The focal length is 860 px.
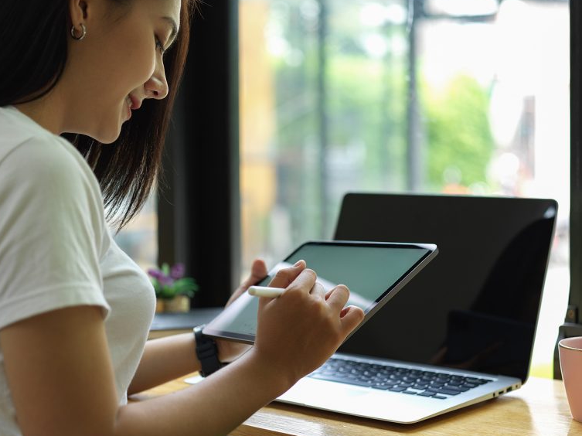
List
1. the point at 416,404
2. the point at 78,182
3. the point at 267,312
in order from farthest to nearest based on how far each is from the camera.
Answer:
1. the point at 416,404
2. the point at 267,312
3. the point at 78,182

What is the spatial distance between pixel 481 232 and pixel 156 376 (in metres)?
0.53

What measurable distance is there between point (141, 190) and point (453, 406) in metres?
0.51

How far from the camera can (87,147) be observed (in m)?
1.15

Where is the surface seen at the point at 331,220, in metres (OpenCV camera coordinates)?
(0.11, 0.01, 2.29)

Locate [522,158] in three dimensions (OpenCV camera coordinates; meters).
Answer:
(0.43, -0.11, 1.60)

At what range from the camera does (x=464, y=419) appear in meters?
1.07

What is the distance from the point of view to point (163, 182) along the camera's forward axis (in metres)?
1.83

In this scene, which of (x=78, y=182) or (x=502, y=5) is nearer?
(x=78, y=182)

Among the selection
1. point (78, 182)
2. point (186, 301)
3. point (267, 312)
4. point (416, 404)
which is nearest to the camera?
point (78, 182)

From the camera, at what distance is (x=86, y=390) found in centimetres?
68

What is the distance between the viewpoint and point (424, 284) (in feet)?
4.42

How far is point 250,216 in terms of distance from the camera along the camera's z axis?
6.80 feet

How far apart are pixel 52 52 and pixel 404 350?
736mm

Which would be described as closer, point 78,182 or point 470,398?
point 78,182

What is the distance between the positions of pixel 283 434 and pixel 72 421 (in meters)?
0.39

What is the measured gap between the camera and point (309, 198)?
7.69 ft

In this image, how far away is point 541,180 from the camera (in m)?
1.51

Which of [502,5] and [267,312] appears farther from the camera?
[502,5]

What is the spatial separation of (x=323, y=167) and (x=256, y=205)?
0.41 metres

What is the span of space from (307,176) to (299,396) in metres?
1.31

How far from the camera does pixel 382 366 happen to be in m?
1.29

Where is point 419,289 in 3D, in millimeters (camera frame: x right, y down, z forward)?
(201, 112, 1351)
